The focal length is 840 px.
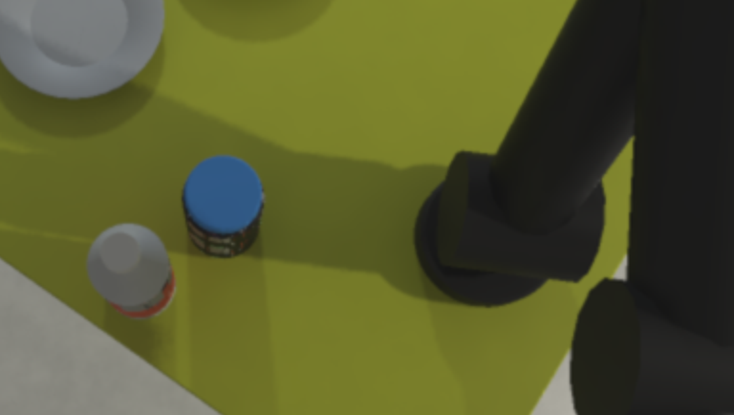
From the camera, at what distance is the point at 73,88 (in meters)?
0.804

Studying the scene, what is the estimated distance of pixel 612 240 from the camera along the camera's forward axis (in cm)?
86.9

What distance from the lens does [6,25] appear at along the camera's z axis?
0.809 m

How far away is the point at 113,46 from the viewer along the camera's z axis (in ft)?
2.727

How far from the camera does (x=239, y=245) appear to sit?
75.5 centimetres

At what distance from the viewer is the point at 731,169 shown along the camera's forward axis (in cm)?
48.7
